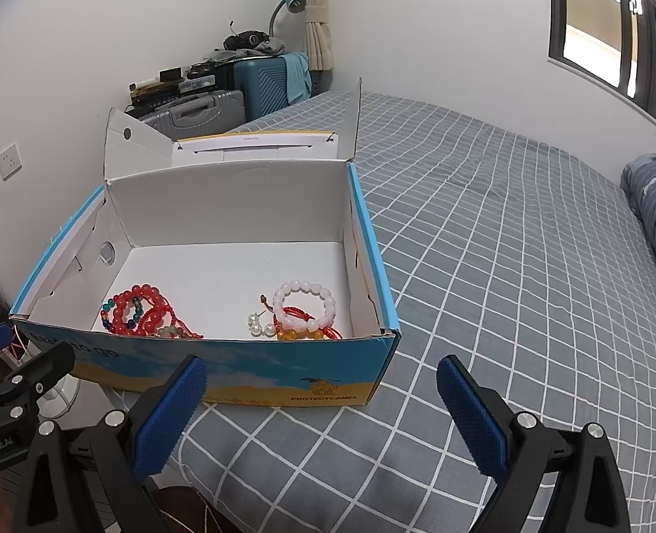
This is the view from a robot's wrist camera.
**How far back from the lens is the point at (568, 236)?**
around 19.1 inches

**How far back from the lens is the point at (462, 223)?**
around 18.4 inches

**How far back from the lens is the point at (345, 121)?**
around 16.2 inches

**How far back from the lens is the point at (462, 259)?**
around 15.1 inches

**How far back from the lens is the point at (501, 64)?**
around 29.9 inches

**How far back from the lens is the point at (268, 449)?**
around 7.6 inches

